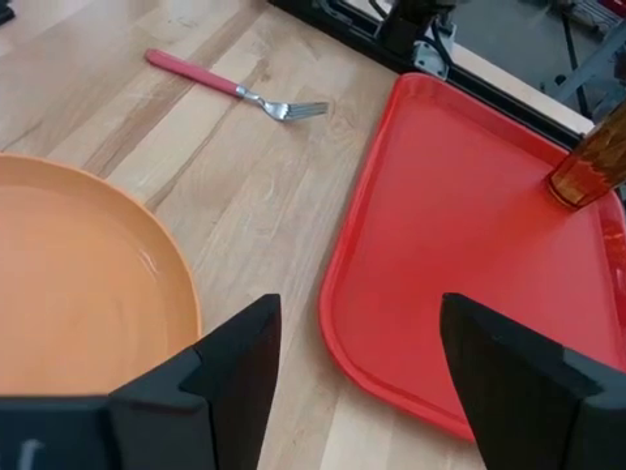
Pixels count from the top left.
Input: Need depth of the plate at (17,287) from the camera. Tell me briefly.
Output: It's roughly 0.265 m from the lens.
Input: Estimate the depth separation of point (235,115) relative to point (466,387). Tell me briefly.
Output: Around 0.332 m, I think.
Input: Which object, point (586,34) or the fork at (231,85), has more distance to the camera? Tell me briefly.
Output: Point (586,34).
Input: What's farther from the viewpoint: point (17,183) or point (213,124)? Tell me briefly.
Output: That would be point (213,124).
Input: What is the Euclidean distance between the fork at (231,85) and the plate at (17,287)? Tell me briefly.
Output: approx 0.271 m
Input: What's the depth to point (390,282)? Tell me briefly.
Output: 0.370 m from the camera.
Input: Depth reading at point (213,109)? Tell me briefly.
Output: About 0.417 m from the camera.
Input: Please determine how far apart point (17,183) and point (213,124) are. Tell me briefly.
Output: ~0.174 m
